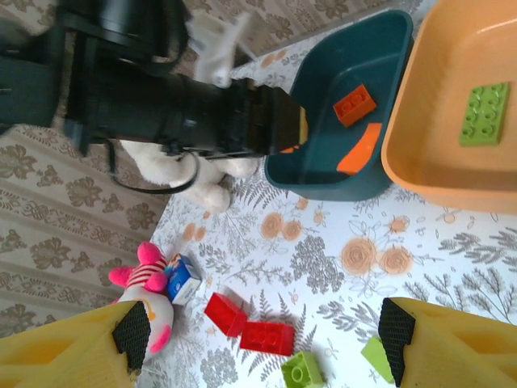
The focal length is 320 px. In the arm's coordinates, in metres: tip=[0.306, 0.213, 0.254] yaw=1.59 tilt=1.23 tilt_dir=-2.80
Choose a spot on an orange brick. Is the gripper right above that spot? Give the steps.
Orange brick: pixel (358, 104)
Going straight down, the gripper lands at: (477, 386)
Error right in the image ≈ -0.010 m
Error up in the image ≈ 0.316 m
Image right, in the arm's axes = (cos(yaw), sin(yaw)) = (cos(1.59), sin(1.59)) = (-0.019, 1.000)
Image up, in the arm's axes = (-sin(yaw), cos(yaw)) = (-1.000, -0.019)
Move = error right × image right + error up × image up = -0.010 × (-0.019, 1.000) + 0.316 × (-1.000, -0.019) = (-0.316, -0.016) m
Target = tip + move = (0.306, 0.213) + (-0.316, -0.016) = (-0.010, 0.197) m
Length of the move = √((-0.316)² + (-0.016)²) = 0.316 m
Lined up (within 0.02 m)? 0.316 ≥ 0.02, so no
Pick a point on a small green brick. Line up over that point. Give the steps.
Small green brick: pixel (481, 127)
Going straight down, the gripper lands at: (477, 386)
Error right in the image ≈ 0.089 m
Error up in the image ≈ 0.202 m
Image right, in the arm's axes = (cos(yaw), sin(yaw)) = (cos(1.59), sin(1.59)) = (-0.019, 1.000)
Image up, in the arm's axes = (-sin(yaw), cos(yaw)) = (-1.000, -0.019)
Move = error right × image right + error up × image up = 0.089 × (-0.019, 1.000) + 0.202 × (-1.000, -0.019) = (-0.204, 0.085) m
Target = tip + move = (0.306, 0.213) + (-0.204, 0.085) = (0.102, 0.298) m
Length of the move = √((-0.204)² + 0.085²) = 0.221 m
Lined up already (within 0.02 m)? 0.221 ≥ 0.02, so no
